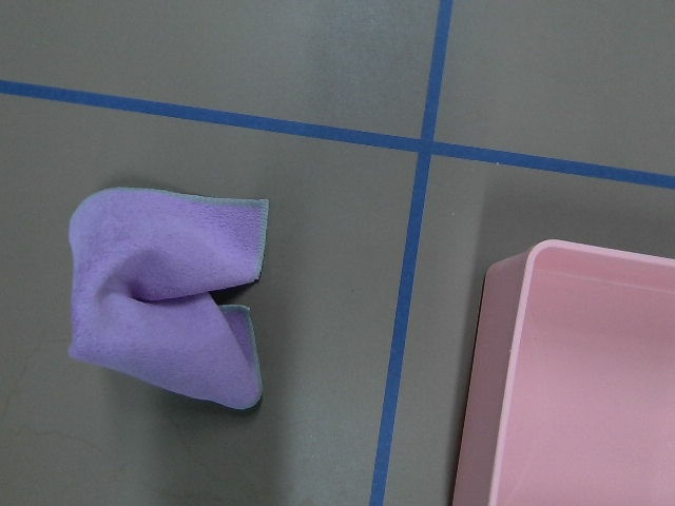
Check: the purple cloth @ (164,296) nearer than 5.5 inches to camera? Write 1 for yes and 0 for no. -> 0
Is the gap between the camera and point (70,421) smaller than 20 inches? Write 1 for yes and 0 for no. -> 1
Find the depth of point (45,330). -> 14.7 inches
